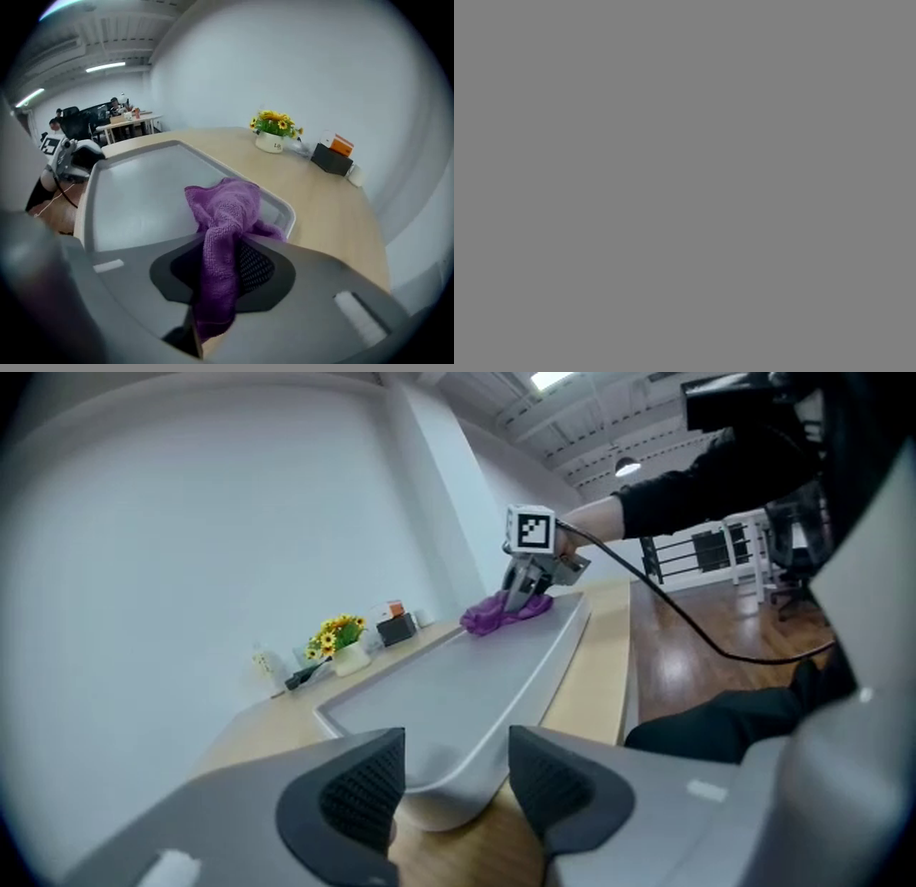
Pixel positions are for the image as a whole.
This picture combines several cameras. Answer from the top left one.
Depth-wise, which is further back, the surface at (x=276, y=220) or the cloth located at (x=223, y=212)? the surface at (x=276, y=220)
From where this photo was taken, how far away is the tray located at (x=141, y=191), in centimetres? 15.8 centimetres
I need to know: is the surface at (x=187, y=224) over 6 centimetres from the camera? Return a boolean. true
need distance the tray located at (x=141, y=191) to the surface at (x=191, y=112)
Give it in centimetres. 164.6 centimetres
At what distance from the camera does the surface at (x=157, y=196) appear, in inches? 6.2 inches
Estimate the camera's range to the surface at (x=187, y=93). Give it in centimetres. 132.8 centimetres
